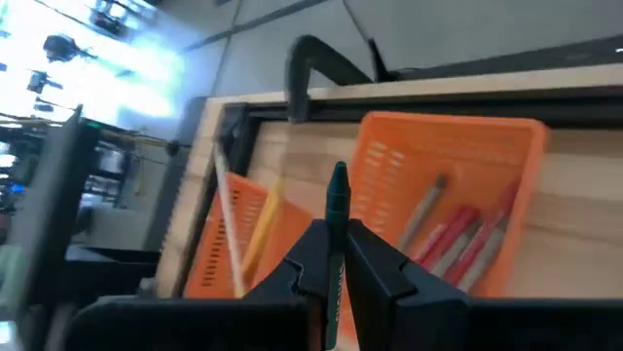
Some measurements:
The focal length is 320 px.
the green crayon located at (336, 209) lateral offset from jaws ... Left: 2 millimeters.
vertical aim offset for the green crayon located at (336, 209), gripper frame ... Up: 11 millimeters.
